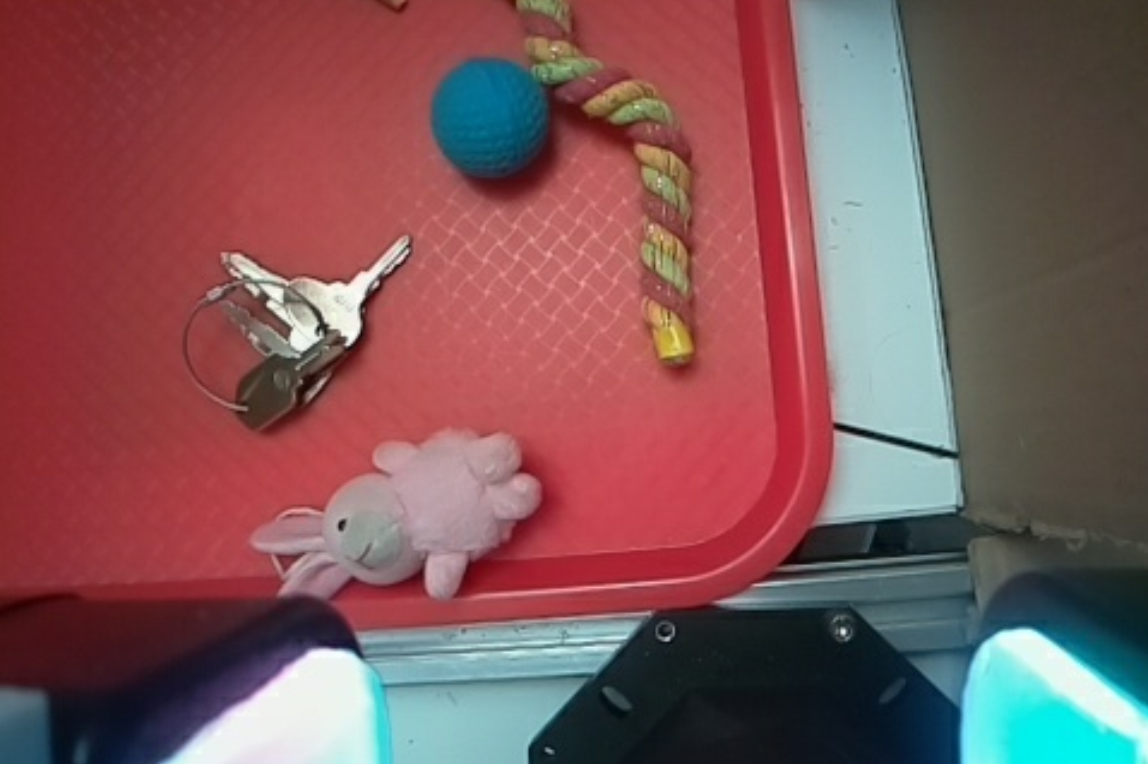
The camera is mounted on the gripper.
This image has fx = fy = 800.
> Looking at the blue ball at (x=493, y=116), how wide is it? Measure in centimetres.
4.0 centimetres
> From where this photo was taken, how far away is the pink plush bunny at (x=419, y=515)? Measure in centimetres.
26.7 centimetres
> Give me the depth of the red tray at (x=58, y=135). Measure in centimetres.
30.5 centimetres
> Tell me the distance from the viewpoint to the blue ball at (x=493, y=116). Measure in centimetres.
26.5 centimetres
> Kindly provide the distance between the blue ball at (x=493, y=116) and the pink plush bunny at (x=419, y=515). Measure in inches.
5.4 inches
